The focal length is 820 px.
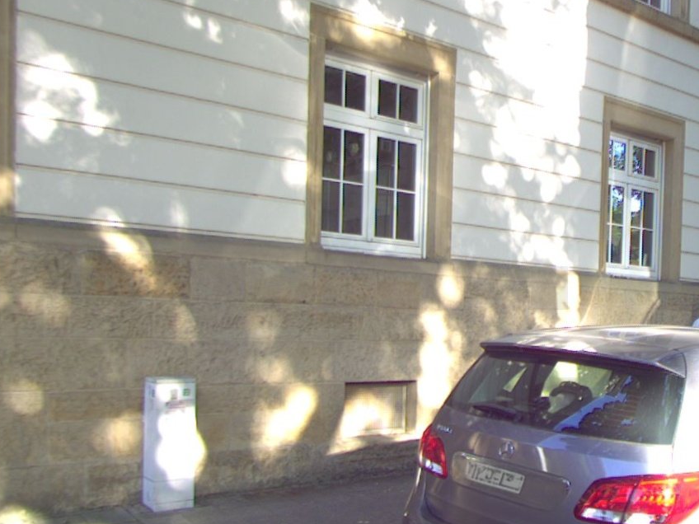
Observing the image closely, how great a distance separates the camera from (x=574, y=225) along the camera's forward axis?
351 inches

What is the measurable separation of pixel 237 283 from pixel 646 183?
18.9 feet

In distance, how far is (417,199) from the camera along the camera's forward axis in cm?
806

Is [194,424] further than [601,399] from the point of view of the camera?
Yes

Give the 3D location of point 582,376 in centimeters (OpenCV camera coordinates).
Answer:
(106, 50, 359)

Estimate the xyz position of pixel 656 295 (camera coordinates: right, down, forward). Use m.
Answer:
(3.74, 0.38, 9.58)

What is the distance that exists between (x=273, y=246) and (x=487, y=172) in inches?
100

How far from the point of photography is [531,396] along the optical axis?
3.83 metres

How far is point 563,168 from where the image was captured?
28.9 feet

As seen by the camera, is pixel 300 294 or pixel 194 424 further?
pixel 300 294

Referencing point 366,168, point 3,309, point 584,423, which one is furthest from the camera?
point 366,168

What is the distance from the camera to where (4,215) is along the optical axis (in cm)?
585

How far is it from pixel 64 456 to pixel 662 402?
14.1ft

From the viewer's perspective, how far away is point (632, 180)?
9.79 m

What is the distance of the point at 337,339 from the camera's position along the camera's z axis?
7164 mm

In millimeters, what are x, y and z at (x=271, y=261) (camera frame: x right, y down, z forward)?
(-614, 9, 6874)

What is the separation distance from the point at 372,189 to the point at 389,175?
15.8 inches

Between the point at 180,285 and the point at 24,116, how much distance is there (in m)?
1.49

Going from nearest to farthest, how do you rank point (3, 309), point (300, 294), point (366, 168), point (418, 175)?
point (3, 309) < point (300, 294) < point (418, 175) < point (366, 168)

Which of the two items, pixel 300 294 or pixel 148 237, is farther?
pixel 300 294

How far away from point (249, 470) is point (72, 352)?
164 cm

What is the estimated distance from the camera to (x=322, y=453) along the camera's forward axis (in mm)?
7023

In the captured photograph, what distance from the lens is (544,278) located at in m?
8.56
